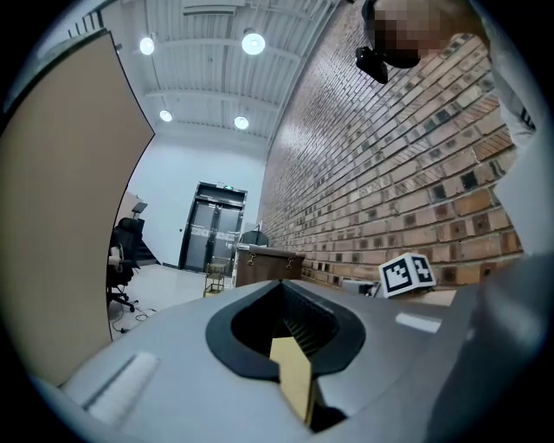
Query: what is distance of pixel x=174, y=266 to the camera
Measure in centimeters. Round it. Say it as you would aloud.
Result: three hundred fifty-six centimetres
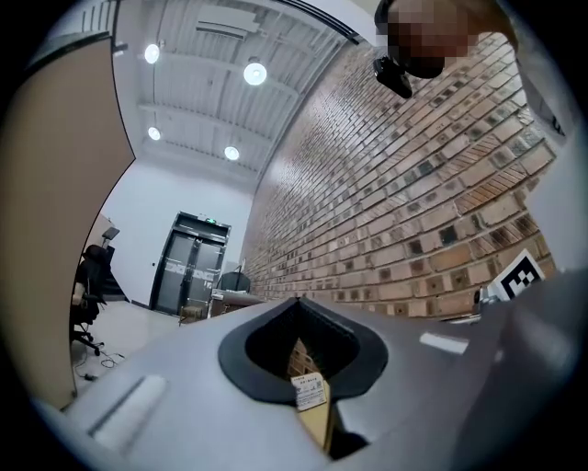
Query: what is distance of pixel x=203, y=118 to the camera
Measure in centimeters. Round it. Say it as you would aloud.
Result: three hundred thirty centimetres
